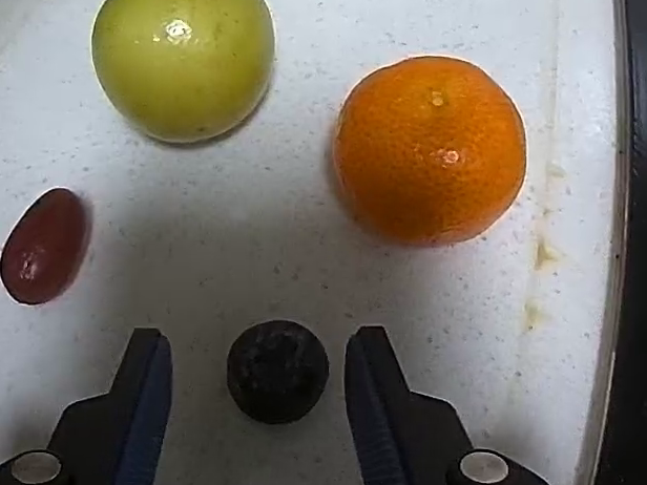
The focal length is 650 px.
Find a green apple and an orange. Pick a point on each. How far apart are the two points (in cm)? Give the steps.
Green apple: at (182, 53), depth ≈ 15.1 cm
Orange: at (430, 149), depth ≈ 13.3 cm
Offset in the image plane ≈ 5.9 cm
Depth offset = 15.1 − 13.3 = 1.8 cm
Distance = √(offset in the image plane² + depth offset²) = √(5.9² + 1.8²) = 6.2 cm
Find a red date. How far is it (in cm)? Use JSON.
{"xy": [43, 246], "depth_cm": 15.4}
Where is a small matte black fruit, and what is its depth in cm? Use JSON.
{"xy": [278, 371], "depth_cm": 12.9}
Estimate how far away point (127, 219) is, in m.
0.171
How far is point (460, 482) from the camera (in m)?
0.073
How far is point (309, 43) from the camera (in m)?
0.199
